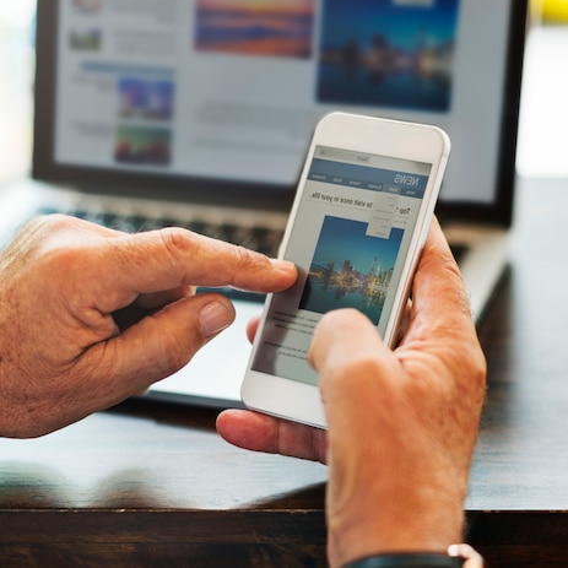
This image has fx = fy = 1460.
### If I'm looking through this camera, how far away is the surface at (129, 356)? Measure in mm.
620

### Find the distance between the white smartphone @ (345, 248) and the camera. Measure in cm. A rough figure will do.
64

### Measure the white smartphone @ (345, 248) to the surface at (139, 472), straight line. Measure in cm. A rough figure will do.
13

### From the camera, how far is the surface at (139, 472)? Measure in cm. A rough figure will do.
63

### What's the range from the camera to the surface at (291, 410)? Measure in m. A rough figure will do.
0.62

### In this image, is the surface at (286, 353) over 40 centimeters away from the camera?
yep

